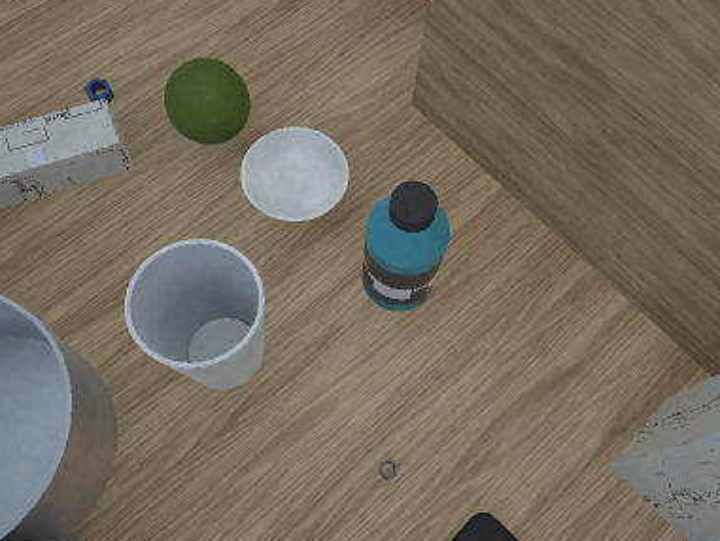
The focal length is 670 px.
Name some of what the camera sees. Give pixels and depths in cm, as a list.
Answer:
- ball (206, 101): 52.0 cm
- bowl (293, 174): 56.3 cm

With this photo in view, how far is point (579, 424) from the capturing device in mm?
492

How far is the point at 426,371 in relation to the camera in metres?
0.51

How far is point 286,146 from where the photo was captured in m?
0.56

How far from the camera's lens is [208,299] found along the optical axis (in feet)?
1.59

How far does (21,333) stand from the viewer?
0.49 m

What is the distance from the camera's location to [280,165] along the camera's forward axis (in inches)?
22.26

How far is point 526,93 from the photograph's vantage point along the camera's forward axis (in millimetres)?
469
